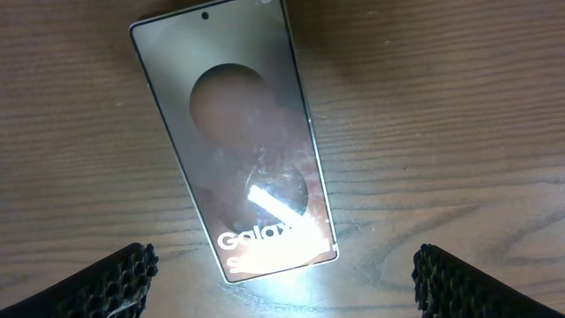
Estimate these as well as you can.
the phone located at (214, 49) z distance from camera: 140 mm
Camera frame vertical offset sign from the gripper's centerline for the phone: up
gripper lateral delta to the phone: left: 34 mm
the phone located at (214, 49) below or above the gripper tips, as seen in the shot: above
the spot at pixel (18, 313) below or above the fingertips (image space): below
